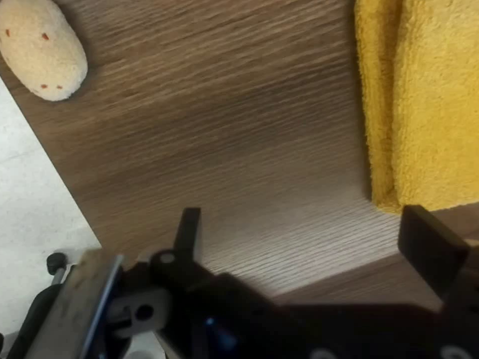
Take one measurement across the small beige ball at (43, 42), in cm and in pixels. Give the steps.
Physical span ≈ 3.9 cm
Edges: (7, 65), (70, 26)
Span in pixels = √((70 - 7)² + (65 - 26)²) = 74 px
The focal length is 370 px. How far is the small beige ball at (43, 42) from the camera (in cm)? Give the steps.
Depth = focal length · physical span / span in pixels = 370 · 3.9 / 74 = 19.5 cm
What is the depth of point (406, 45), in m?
0.210
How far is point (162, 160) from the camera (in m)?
0.255
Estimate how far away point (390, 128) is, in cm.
25.0
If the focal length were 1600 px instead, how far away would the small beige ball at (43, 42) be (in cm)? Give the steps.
Depth = focal length · physical span / span in pixels = 1600 · 3.9 / 74 = 84.3 cm
